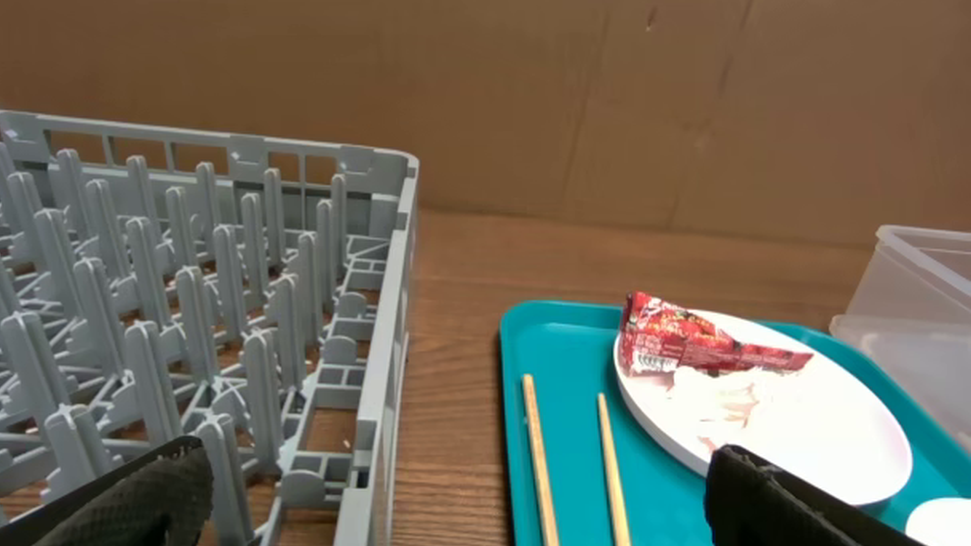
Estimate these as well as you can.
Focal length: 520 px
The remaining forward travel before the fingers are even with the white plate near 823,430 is 19.7 centimetres.
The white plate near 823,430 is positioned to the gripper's right.
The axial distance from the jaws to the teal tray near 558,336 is 28.5 centimetres.
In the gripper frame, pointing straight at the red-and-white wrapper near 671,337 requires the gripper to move down.
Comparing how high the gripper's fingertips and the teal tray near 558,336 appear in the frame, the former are lower.
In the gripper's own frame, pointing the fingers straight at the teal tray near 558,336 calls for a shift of 7.7 centimetres to the right and 14.9 centimetres down.
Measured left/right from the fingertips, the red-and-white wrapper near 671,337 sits 15.1 centimetres to the right.
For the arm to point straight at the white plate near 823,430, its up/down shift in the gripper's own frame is 16.9 centimetres down.
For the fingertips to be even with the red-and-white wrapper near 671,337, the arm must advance 24.7 centimetres.
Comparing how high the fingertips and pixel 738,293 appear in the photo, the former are lower.
